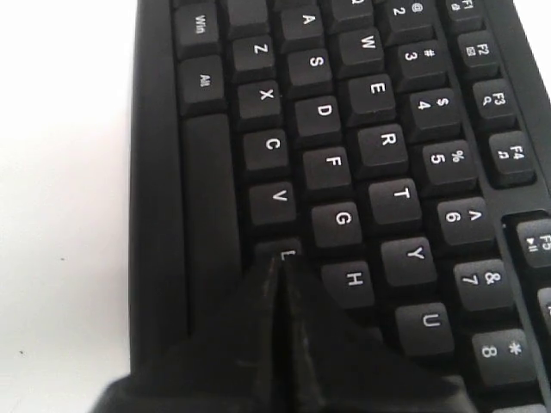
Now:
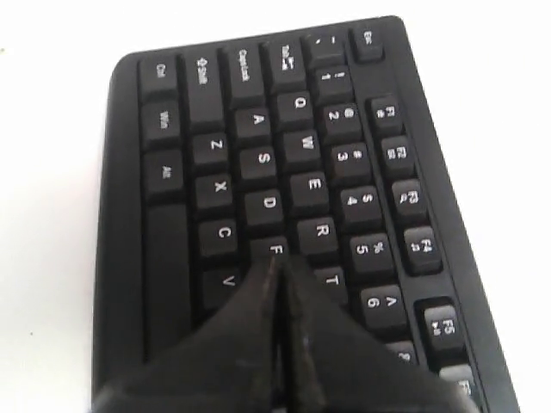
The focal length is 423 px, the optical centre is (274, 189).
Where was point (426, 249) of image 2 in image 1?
[517, 156]
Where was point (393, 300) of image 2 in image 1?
[478, 214]
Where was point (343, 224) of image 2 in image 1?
[413, 134]
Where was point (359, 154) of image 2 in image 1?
[430, 52]
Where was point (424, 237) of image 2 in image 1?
[514, 144]
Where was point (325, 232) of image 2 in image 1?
[392, 141]
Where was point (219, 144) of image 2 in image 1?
[264, 49]
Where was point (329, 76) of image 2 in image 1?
out of view
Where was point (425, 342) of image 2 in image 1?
[517, 261]
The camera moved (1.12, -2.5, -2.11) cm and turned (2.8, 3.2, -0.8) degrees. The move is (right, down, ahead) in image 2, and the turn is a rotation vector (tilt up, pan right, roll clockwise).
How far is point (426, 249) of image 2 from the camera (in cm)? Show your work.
In image 1: (517, 156)
Lens distortion: small
Corrected for the turn = (517, 156) rotated by (-2.8, -3.2, 0.8) degrees = (486, 181)
Parallax in y = 181 - 249 = -68 px
Pixels from centre = 181 - 189 = -8 px
Depth = (focal length * move down - pixels from centre * move ahead) / parallax = (423 * (-2.5) - (-8) * (-2.11)) / (-68) = (-1057.5 - 16.88) / (-68) = -1074.38 / (-68) = 15.8 cm
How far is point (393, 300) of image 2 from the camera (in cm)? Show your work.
In image 1: (478, 214)
Lens distortion: small
Corrected for the turn = (478, 214) rotated by (-2.8, -3.2, 0.8) degrees = (450, 237)
Parallax in y = 237 - 300 = -63 px
Pixels from centre = 237 - 189 = 48 px
Depth = (focal length * move down - pixels from centre * move ahead) / parallax = (423 * (-2.5) - 48 * (-2.11)) / (-63) = (-1057.5 - (-101.28)) / (-63) = -956.22 / (-63) = 15.2 cm
